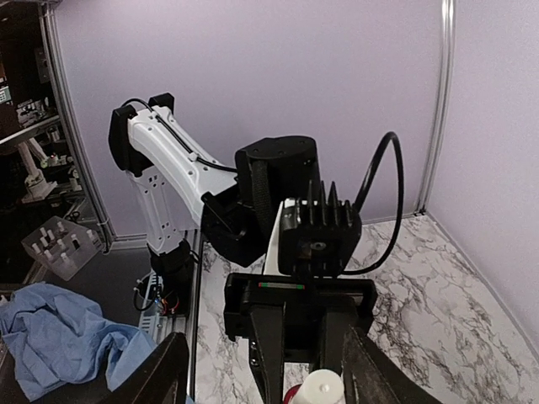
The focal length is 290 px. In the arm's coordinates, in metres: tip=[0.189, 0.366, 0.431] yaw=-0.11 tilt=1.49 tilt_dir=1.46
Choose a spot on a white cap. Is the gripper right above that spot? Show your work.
White cap: at (322, 387)
Going straight down, the gripper lands at: (270, 400)
Error right in the image ≈ 0.021 m
Error up in the image ≈ -0.013 m (measured parallel to the ground, though from here the point appears above the landing spot)
Image right, in the arm's axes = (cos(yaw), sin(yaw)) = (cos(-0.11), sin(-0.11)) = (0.994, -0.110)
Image up, in the arm's axes = (-sin(yaw), cos(yaw)) = (0.110, 0.994)
Move = error right * image right + error up * image up = 0.021 * (0.994, -0.110) + (-0.013) * (0.110, 0.994) = (0.019, -0.015) m
New position = tip + move = (0.189, 0.366) + (0.019, -0.015) = (0.208, 0.351) m
Length of the move = sqrt(0.019^2 + (-0.015)^2) = 0.024 m
Lined up (within 0.02 m)? 0.024 >= 0.02, so no
